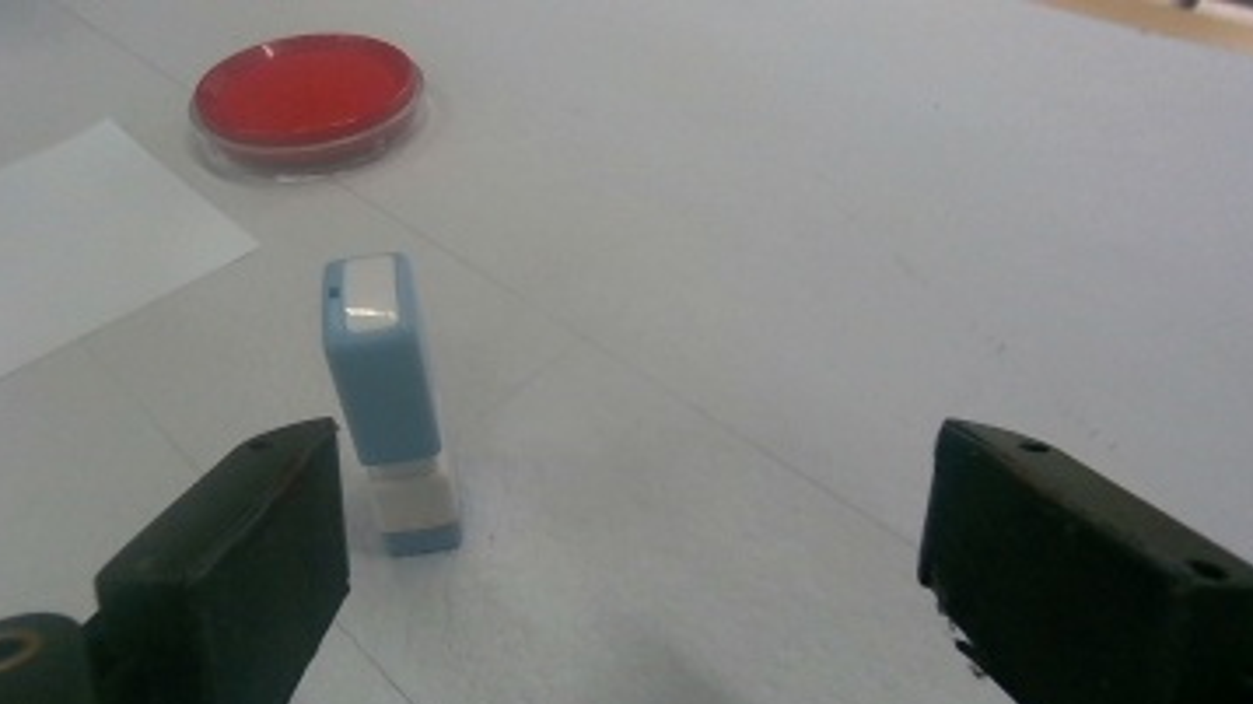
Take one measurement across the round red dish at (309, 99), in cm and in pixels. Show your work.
True span ≈ 7.6 cm
Opposite edges: (194, 114), (421, 91)
Apparent span = sqrt((421 - 194)^2 + (114 - 91)^2) = 228 px
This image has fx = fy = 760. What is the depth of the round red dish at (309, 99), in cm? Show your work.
Depth = focal length * true span / apparent span = 760 * 7.6 / 228 = 25.3 cm
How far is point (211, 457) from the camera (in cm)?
17.5
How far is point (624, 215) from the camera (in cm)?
23.5
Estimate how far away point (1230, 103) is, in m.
0.276
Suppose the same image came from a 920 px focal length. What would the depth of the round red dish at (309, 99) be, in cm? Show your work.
Depth = focal length * true span / apparent span = 920 * 7.6 / 228 = 30.7 cm
